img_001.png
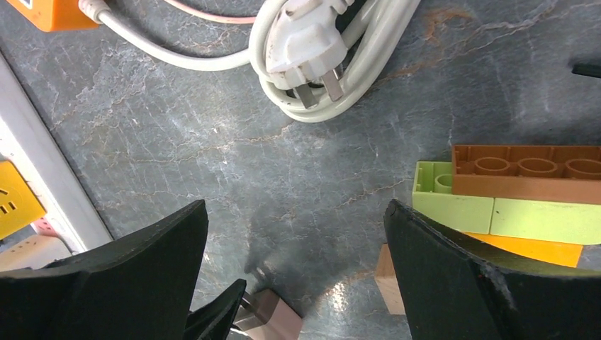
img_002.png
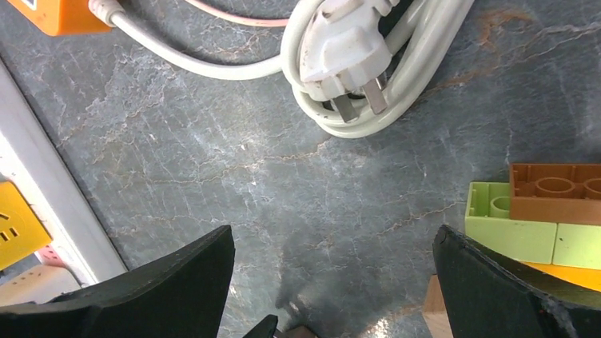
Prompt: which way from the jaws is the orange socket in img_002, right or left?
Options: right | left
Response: left

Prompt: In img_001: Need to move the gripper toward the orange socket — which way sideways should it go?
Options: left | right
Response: left

